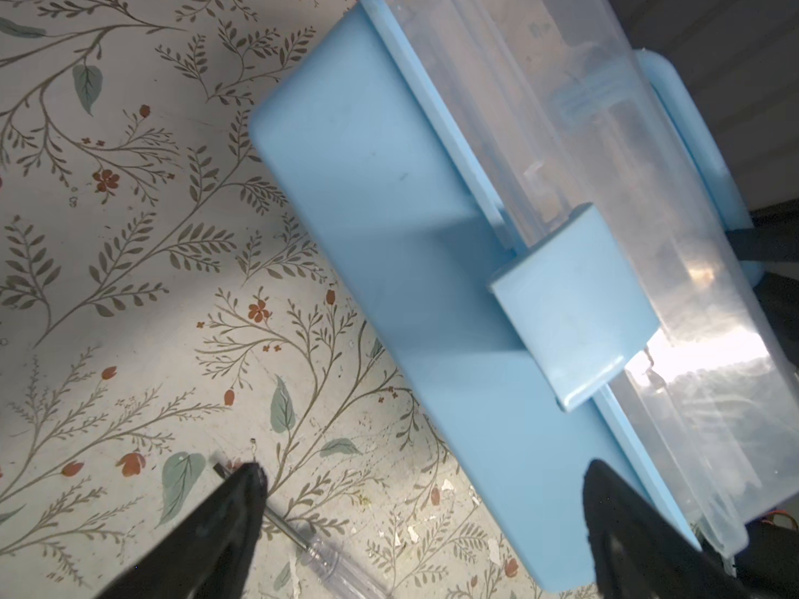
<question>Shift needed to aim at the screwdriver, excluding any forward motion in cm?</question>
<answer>4.7 centimeters to the left, then 17.0 centimeters down</answer>
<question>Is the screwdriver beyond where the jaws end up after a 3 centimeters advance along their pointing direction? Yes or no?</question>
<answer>yes</answer>
